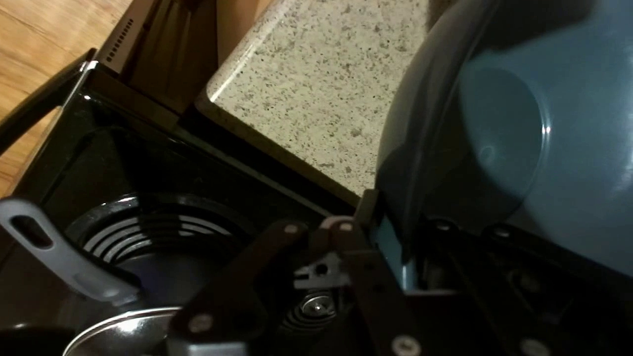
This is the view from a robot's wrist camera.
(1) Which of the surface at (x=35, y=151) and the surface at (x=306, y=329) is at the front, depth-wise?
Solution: the surface at (x=35, y=151)
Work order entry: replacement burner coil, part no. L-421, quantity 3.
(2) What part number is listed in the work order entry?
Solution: L-421
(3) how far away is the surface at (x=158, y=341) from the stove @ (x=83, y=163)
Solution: 323 mm
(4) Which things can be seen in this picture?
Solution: Stove, coil burner, countertop, grey handle, glossy curved object, wooden floor, gripper
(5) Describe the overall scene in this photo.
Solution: The photo looks down at a kitchen area from a wrist or hand-held camera, with a dark gripper mechanism along the bottom. A black stove with a coil burner sits beside a speckled countertop, and a large shiny bluish-grey curved object fills the right side. Wooden flooring shows in the upper left corner.
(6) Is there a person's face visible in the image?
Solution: No, there is no face visible in the image.
